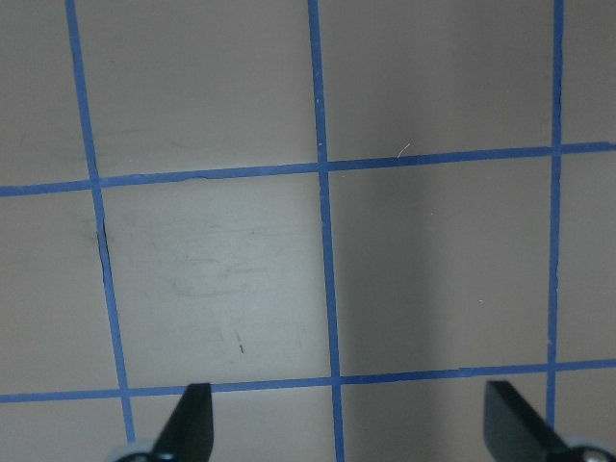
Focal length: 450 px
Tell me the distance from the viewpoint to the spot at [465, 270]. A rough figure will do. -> Roughly 48 centimetres
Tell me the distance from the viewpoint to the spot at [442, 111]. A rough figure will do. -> Roughly 45 centimetres
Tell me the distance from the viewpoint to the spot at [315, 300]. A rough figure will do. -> Roughly 49 centimetres
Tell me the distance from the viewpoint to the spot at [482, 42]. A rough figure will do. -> Roughly 44 centimetres
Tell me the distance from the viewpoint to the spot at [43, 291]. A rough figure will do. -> Roughly 49 centimetres
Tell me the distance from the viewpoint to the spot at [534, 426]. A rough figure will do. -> Roughly 12 centimetres
